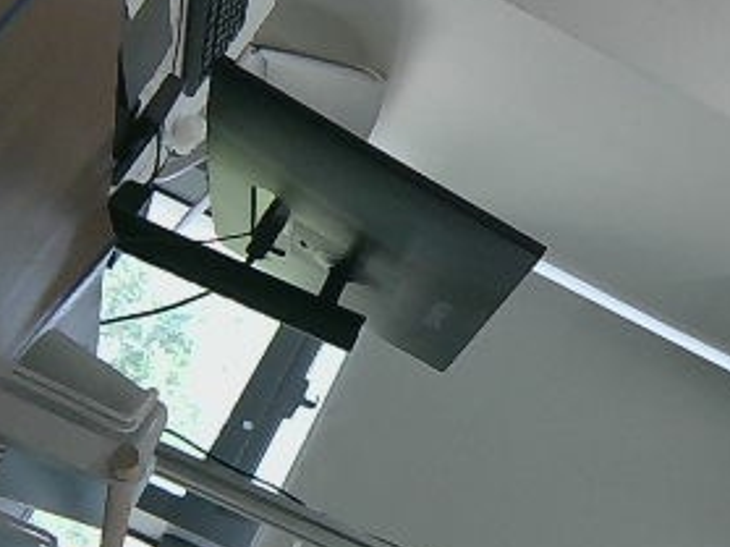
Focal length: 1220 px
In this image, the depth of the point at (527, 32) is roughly 2402 millimeters.
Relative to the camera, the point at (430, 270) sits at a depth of 1159 millimeters.
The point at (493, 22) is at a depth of 2422 millimeters.
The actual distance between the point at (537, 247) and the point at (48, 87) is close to 415 millimeters.
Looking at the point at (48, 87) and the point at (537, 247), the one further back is the point at (537, 247).
